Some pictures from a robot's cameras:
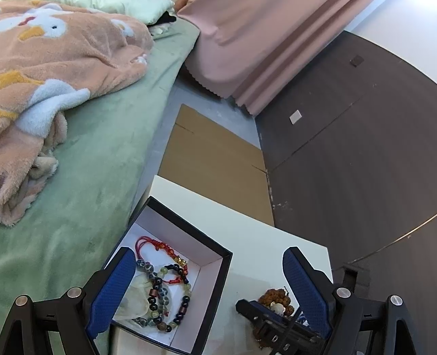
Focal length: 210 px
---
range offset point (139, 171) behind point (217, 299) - 108 mm.
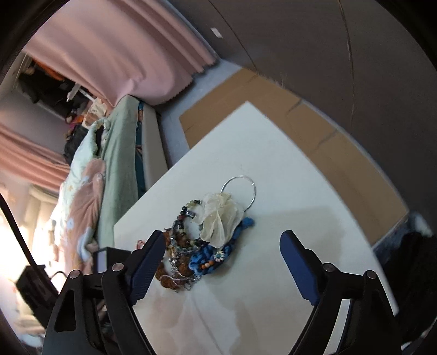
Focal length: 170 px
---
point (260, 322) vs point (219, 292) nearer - Point (260, 322).
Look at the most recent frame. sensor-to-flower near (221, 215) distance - 179 mm.
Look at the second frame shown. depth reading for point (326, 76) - 409 mm.
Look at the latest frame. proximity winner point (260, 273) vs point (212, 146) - Point (260, 273).
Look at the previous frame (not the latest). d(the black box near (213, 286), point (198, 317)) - 35 mm.
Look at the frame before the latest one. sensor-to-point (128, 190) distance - 247 mm.
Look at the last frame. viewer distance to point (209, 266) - 178 mm.
